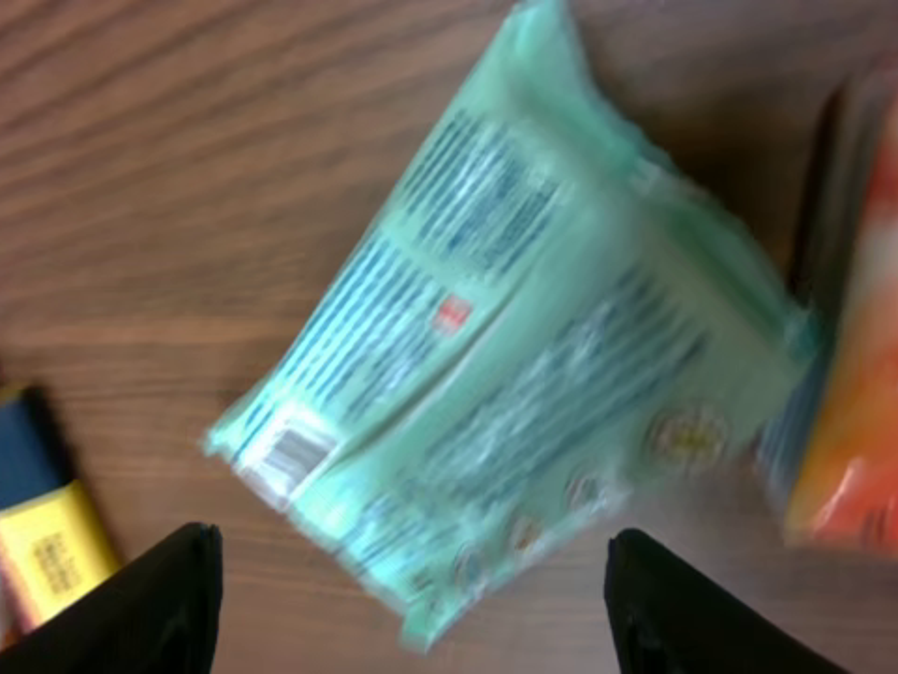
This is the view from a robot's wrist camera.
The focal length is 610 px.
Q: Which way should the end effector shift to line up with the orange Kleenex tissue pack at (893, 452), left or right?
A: right
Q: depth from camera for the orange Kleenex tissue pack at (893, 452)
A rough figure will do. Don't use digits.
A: ninety-two millimetres
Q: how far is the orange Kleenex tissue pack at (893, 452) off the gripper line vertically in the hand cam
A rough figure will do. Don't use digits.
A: up seventeen millimetres
